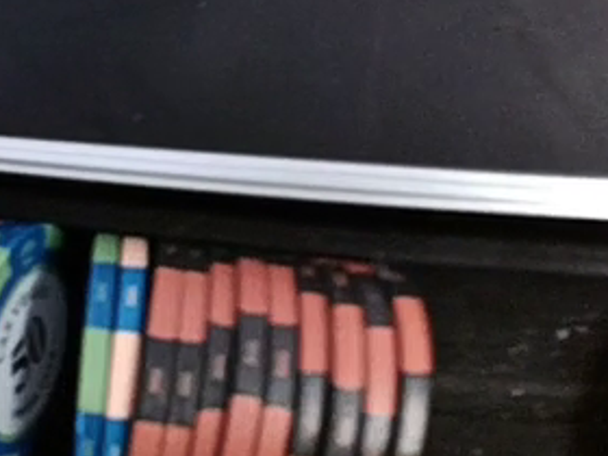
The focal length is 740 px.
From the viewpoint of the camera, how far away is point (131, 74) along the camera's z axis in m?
0.124

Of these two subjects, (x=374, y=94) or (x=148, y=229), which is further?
(x=374, y=94)

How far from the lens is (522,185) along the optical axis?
9.1 cm

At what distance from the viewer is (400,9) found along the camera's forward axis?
0.120m

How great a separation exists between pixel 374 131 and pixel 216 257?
3.9 cm

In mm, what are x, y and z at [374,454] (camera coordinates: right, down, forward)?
(9, 27, 87)

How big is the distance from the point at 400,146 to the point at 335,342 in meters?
0.042

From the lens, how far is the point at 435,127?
4.73 inches

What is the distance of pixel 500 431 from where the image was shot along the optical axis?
0.373ft

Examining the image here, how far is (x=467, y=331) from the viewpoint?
11.5cm

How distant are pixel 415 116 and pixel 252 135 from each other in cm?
2.7

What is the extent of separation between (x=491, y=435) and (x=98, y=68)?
0.299 ft

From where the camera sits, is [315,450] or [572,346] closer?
[315,450]

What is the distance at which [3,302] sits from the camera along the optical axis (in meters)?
0.093

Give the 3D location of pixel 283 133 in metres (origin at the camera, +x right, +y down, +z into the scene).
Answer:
(-0.003, -0.016, 0.122)

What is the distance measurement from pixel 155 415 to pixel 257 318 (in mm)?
17

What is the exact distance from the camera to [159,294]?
90mm

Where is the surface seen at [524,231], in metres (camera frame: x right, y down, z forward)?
(0.029, 0.001, 0.096)

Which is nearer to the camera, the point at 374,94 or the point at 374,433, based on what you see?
the point at 374,433

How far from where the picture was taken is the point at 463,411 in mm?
115
